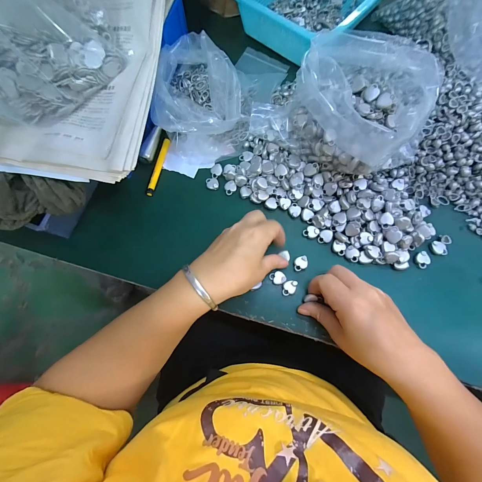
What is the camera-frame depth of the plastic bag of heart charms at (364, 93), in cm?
30.3
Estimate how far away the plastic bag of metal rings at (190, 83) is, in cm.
33.4
